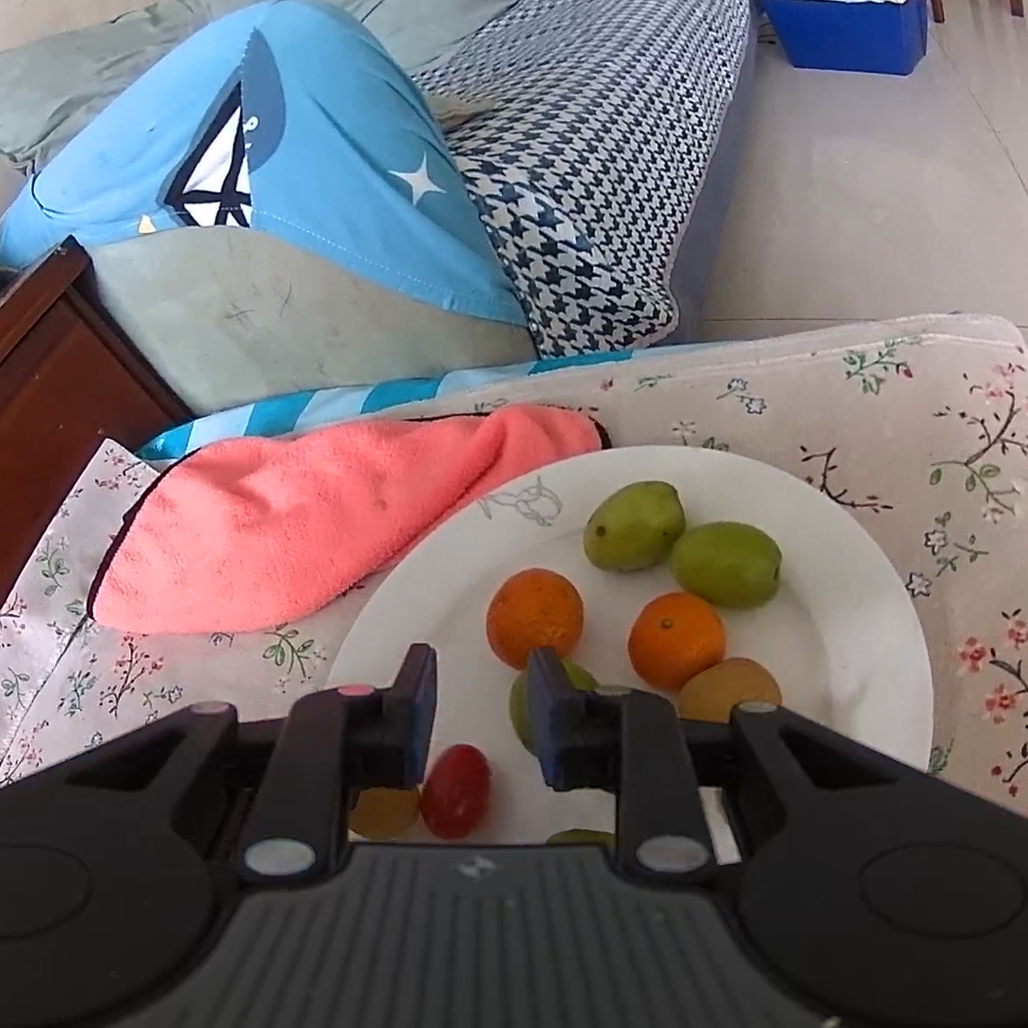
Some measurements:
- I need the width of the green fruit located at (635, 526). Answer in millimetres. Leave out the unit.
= 34
